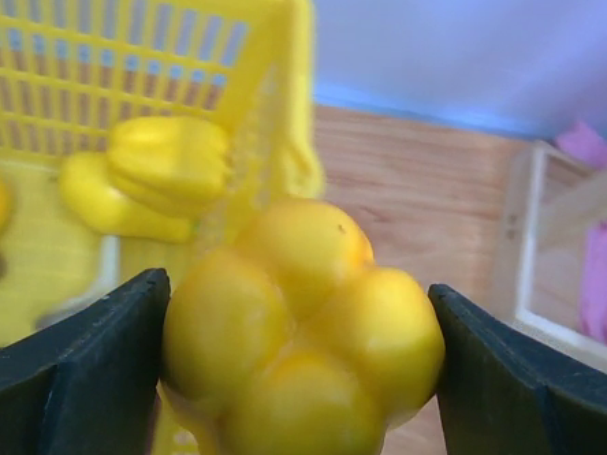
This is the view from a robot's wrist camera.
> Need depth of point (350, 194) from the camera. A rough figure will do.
57 cm
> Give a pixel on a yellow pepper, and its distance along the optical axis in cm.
(300, 401), 11 cm
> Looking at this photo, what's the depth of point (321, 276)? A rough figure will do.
12 cm
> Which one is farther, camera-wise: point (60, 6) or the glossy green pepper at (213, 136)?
There isn't a glossy green pepper in this view.
